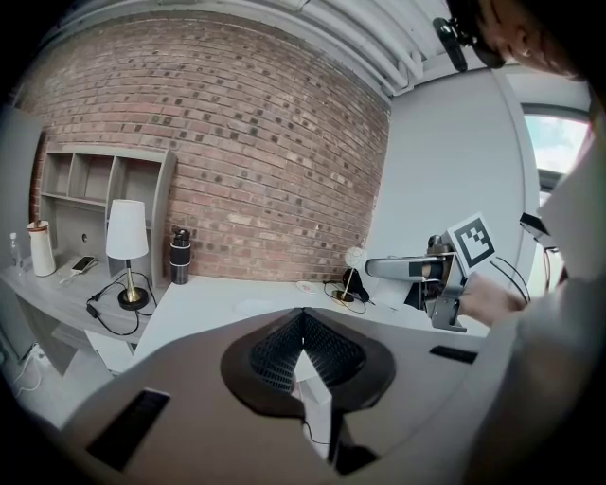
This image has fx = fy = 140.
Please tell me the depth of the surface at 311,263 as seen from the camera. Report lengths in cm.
98.4 cm
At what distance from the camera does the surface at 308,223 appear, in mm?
897 mm
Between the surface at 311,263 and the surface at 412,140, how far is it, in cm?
133.8 cm
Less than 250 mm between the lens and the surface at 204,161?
no
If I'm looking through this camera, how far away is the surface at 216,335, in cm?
6.4 cm
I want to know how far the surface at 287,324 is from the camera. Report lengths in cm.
8.6 cm
